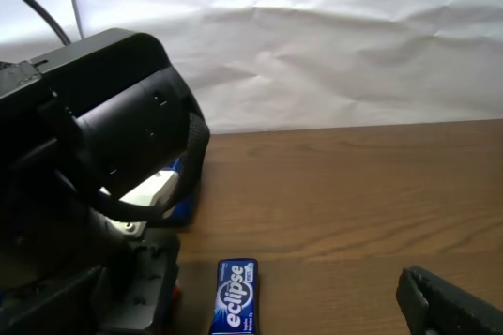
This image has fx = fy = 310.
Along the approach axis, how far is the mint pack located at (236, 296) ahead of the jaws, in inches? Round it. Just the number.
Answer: 4
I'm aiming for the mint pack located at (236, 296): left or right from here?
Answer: left
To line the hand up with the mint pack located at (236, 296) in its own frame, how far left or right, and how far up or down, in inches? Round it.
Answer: left by 1, then down by 6
